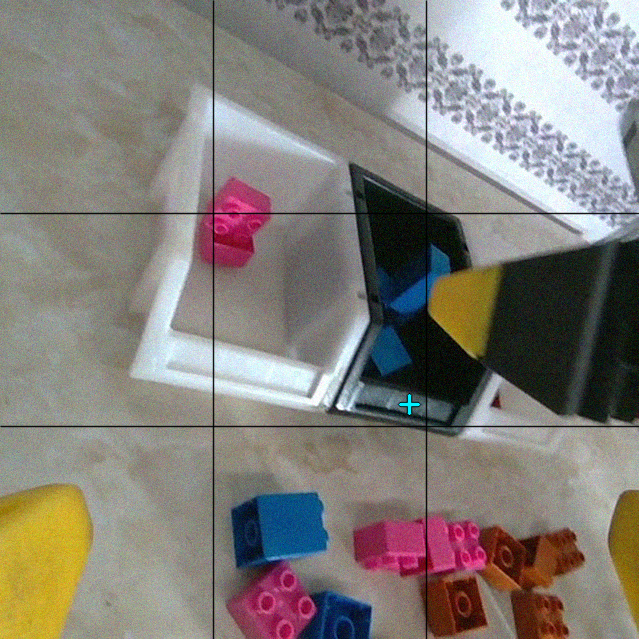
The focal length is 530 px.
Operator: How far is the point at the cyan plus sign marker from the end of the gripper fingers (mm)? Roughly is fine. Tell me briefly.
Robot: 272 millimetres away.
